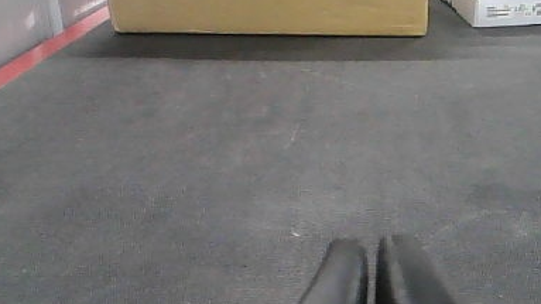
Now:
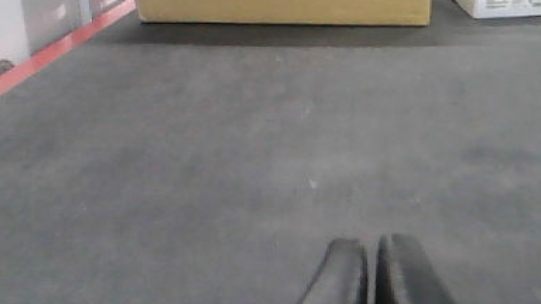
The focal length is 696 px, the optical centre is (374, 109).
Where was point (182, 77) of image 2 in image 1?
[156, 97]
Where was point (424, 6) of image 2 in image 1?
[421, 15]
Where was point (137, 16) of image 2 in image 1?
[111, 26]
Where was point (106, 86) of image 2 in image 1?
[70, 109]
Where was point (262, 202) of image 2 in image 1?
[236, 258]
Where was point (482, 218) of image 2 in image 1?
[494, 278]
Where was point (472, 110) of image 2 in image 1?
[476, 138]
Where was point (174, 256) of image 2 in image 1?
out of view
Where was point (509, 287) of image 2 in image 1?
out of view
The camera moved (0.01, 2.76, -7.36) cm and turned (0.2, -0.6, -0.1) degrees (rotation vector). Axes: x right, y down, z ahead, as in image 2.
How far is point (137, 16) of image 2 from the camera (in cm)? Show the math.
Match in image 1: (111, 26)
Lens distortion: small
With the camera's turn undone = (111, 26) rotated by (-0.2, 0.6, 0.1) degrees = (120, 28)
Shift in x = 120 - 137 = -17 px
Pixels from centre = 120 - 374 = -254 px
Depth = (focal length * move right - pixels from centre * move ahead) / shift = (696 * 0.01 - (-254) * (-7.36)) / (-17) = (6.96 - 1869.44) / (-17) = -1862.48 / (-17) = 109.6 cm
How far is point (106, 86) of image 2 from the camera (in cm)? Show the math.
Match in image 1: (70, 109)
Lens distortion: small
With the camera's turn undone = (70, 109) rotated by (-0.2, 0.6, 0.1) degrees = (79, 111)
Shift in x = 79 - 106 = -27 px
Pixels from centre = 79 - 374 = -295 px
Depth = (focal length * move right - pixels from centre * move ahead) / shift = (696 * 0.01 - (-295) * (-7.36)) / (-27) = (6.96 - 2171.2) / (-27) = -2164.24 / (-27) = 80.2 cm
